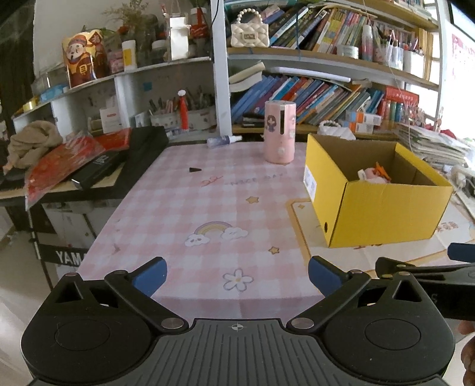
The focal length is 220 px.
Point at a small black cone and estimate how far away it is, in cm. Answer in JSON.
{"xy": [194, 170], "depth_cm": 56.4}
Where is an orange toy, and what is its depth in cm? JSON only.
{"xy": [381, 172], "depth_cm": 36.7}
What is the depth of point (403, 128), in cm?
63.7
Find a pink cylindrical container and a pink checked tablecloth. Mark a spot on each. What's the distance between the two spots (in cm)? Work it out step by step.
Pink cylindrical container: at (280, 132), depth ~ 53.2 cm
Pink checked tablecloth: at (208, 202), depth ~ 44.1 cm
Gap in the image plane ~ 24.2 cm
Depth gap = 53.2 - 44.1 = 9.1 cm
Total distance = sqrt(gap in the image plane**2 + depth gap**2) = sqrt(24.2**2 + 9.1**2) = 25.9 cm
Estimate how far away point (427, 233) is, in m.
0.30
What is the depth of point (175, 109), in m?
0.85
